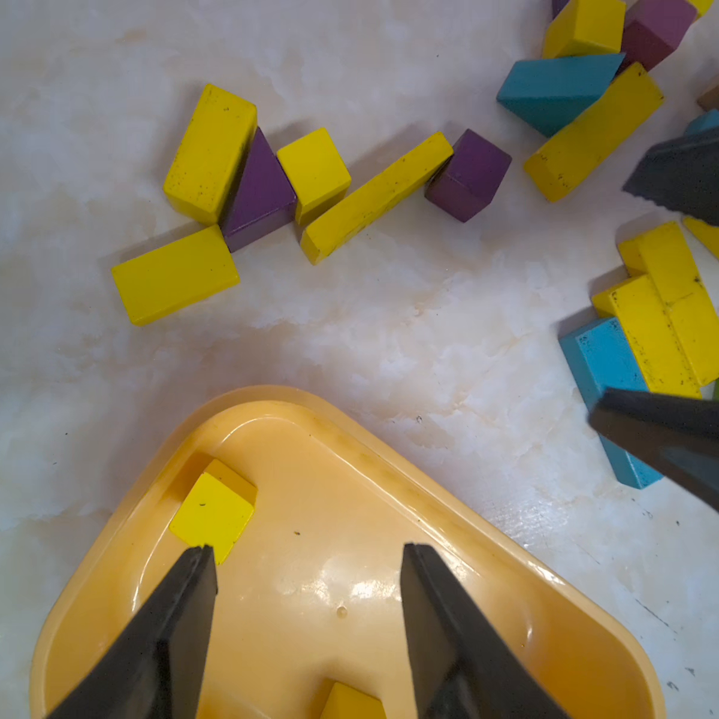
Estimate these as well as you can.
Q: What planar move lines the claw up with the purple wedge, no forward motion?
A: Left 2.2 centimeters and up 6.3 centimeters.
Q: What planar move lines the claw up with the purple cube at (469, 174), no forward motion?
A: Right 8.8 centimeters and up 6.6 centimeters.
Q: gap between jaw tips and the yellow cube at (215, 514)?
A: ~10.3 centimeters.
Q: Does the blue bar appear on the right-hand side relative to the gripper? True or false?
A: True.
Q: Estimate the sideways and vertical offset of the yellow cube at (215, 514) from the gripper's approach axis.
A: Left 4.1 centimeters and down 6.3 centimeters.
